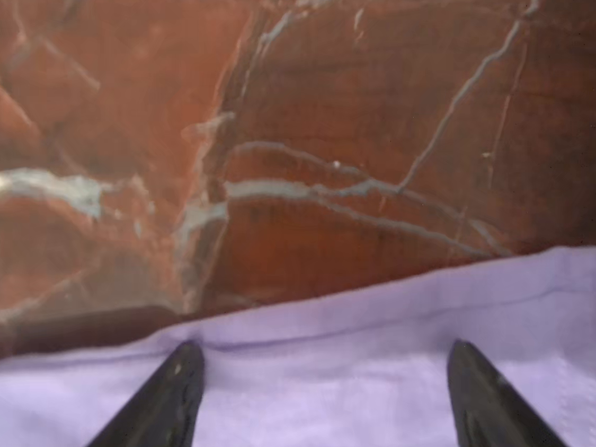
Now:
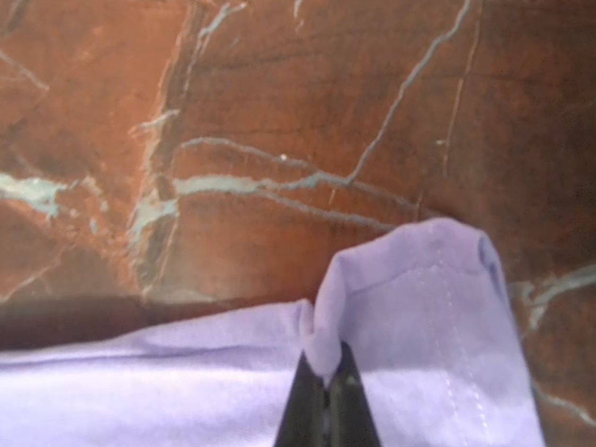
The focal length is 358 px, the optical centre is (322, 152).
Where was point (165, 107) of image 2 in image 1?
[221, 109]
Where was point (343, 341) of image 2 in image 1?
moved
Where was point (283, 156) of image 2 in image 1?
[336, 163]
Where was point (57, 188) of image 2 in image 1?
[102, 188]
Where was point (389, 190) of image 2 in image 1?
[437, 199]
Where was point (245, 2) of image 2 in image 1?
[307, 11]
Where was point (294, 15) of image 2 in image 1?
[354, 26]
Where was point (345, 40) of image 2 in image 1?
[402, 53]
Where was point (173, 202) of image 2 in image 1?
[223, 205]
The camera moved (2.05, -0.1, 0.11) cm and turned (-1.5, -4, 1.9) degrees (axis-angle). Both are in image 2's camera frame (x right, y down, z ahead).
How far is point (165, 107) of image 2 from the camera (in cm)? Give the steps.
In image 1: (221, 109)
Lens distortion: small
Corrected for the turn = (221, 109) rotated by (1.5, 4, -1.9) degrees = (246, 103)
Disparity in x = 246 - 165 = 81 px
Pixels from centre = 246 - 322 = -76 px
Depth = (focal length * move right - pixels from centre * move ahead) / disparity = (358 * 2.05 - (-76) * 0.11) / 81 = (733.9 - (-8.36)) / 81 = 742.26 / 81 = 9.2 cm
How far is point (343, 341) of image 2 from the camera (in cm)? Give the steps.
In image 1: it moved, so can't triangulate
Depth ~ 9.5 cm
